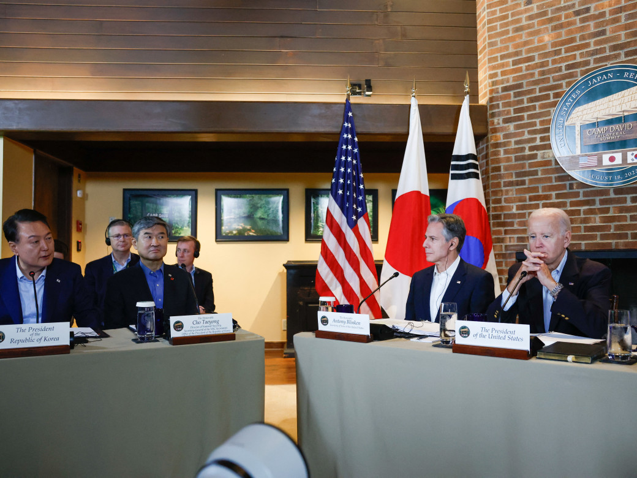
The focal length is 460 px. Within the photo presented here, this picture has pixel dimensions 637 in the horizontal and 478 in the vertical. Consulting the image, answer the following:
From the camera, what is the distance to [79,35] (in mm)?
4226

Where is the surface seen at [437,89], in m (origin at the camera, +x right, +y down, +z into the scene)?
(1.12, -1.41, 4.33)

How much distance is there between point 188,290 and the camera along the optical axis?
2.76 metres

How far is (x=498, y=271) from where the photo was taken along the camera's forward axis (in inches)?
150

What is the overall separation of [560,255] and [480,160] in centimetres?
201

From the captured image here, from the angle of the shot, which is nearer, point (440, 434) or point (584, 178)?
point (440, 434)

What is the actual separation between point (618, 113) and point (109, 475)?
3.75 meters

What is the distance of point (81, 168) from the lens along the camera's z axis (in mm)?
5149

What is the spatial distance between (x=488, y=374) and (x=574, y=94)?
2863mm

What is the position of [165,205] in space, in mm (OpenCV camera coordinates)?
(-1753, -381, 5299)

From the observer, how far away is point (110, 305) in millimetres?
2518

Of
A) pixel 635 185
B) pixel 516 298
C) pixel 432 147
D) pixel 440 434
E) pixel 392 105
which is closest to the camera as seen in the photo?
pixel 440 434

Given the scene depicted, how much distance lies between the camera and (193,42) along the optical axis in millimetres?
4276

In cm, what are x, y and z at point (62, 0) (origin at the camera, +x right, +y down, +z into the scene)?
(-233, -217, 424)

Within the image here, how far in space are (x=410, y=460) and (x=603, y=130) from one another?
2.92 meters

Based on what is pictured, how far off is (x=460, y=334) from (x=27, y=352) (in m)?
1.50

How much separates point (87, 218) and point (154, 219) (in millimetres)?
3104

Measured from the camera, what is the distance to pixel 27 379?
1563mm

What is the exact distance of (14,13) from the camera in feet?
13.8

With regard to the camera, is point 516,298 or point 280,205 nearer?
point 516,298

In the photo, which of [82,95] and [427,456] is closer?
[427,456]

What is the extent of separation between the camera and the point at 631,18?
3.29 metres

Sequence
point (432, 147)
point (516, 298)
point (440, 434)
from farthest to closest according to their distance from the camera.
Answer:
point (432, 147) > point (516, 298) > point (440, 434)
